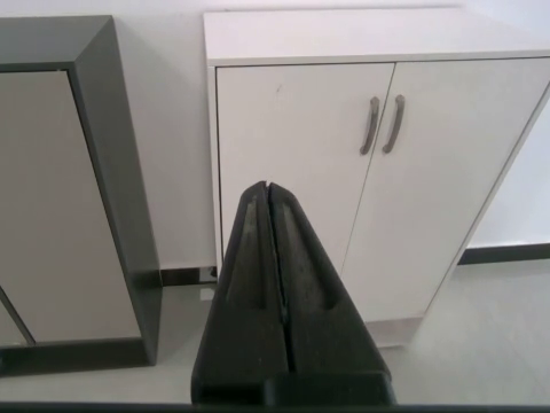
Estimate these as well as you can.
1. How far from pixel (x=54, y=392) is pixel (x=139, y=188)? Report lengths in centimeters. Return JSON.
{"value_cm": 55.7}
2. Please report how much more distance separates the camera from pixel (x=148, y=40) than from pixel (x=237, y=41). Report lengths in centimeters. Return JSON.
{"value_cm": 15.6}
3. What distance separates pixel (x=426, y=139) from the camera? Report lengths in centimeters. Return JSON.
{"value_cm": 64.3}
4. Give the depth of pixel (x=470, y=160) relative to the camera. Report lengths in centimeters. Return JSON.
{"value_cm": 68.6}
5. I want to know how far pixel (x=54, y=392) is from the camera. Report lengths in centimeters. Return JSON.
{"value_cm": 87.1}
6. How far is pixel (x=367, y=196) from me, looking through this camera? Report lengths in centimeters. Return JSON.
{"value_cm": 69.7}
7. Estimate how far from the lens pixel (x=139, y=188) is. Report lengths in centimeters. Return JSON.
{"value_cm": 85.7}
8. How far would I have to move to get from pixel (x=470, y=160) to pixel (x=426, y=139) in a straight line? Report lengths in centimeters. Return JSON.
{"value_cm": 10.4}
